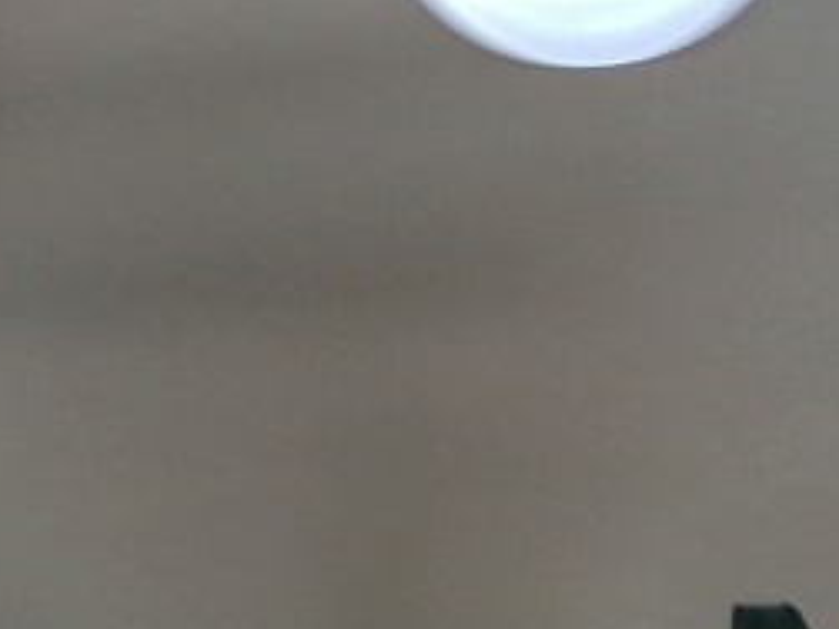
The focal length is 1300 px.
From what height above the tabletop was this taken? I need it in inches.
23.7 inches.
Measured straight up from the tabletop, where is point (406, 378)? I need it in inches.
0.0 inches.
